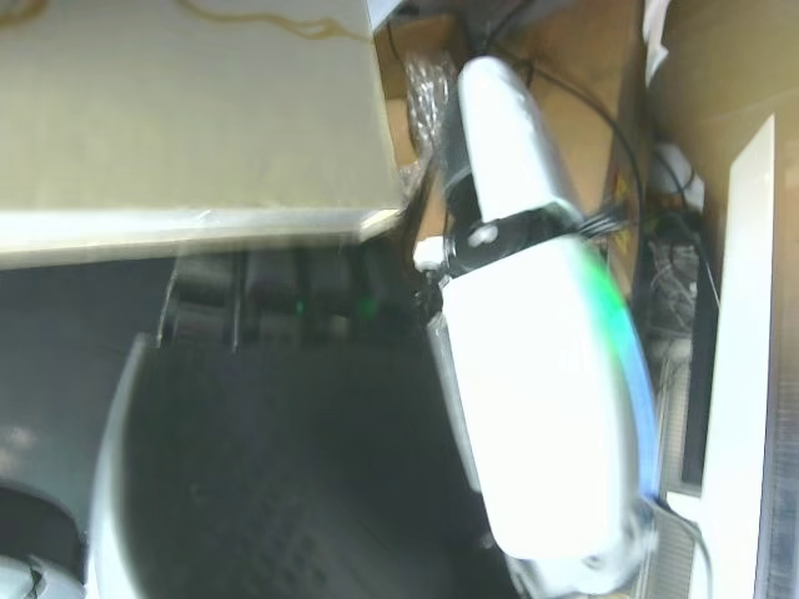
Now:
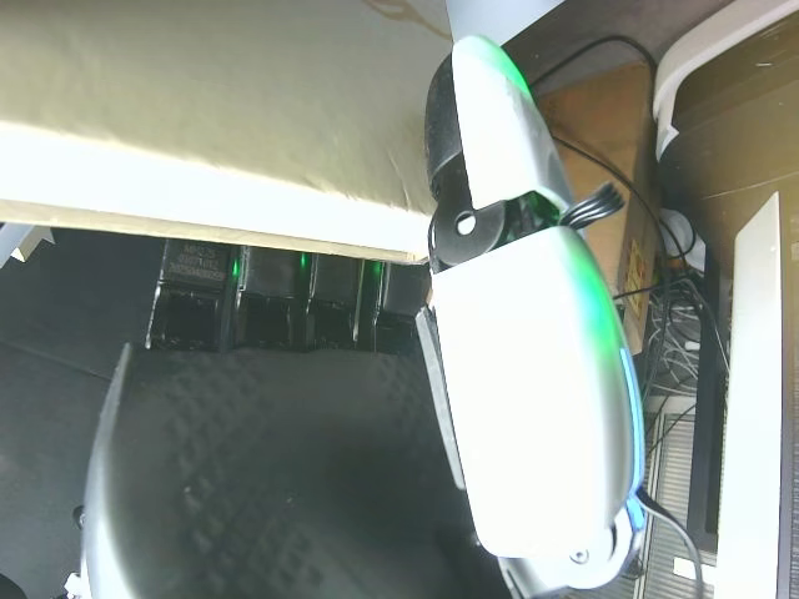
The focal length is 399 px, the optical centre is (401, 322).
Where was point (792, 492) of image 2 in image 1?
[776, 425]
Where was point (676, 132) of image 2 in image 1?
[665, 52]
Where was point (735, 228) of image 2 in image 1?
[730, 157]
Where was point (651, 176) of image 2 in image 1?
[639, 104]
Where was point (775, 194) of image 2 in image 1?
[771, 116]
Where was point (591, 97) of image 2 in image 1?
[574, 21]
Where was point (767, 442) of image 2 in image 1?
[754, 377]
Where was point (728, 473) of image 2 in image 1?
[716, 409]
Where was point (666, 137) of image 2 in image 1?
[655, 59]
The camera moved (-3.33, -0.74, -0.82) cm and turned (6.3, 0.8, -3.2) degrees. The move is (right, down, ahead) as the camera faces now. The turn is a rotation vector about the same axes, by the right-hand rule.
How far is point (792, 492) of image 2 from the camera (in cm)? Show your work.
In image 1: (776, 425)
Lens distortion: too large to triangulate
Depth ~ 38.6 cm
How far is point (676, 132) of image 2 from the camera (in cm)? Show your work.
In image 1: (665, 52)
Lens distortion: too large to triangulate
Depth ~ 55.0 cm
